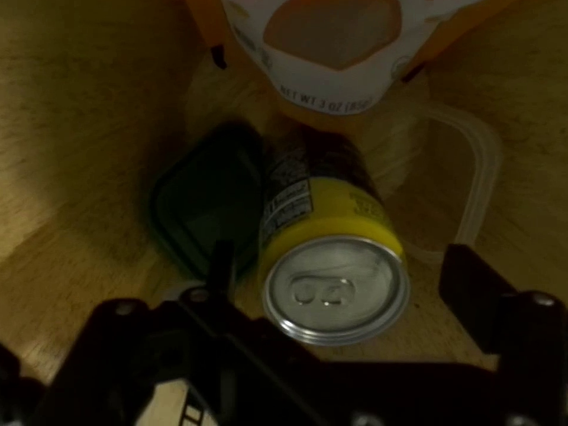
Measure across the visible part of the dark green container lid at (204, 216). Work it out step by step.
True size ≈ 9.4 cm
Endpoints: (199, 279), (212, 129)
Size in pixels = sqrt((212 - 199)^2 + (279 - 129)^2) = 151 px
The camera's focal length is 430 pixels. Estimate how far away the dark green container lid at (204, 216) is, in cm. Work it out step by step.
Distance from the camera = focal length * true size / size in pixels = 430 * 9.4 / 151 = 26.8 cm
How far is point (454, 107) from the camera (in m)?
0.249
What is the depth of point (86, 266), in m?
0.228
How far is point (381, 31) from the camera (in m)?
0.167
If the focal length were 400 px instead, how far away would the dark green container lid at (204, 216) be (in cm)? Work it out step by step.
Distance from the camera = focal length * true size / size in pixels = 400 * 9.4 / 151 = 24.9 cm
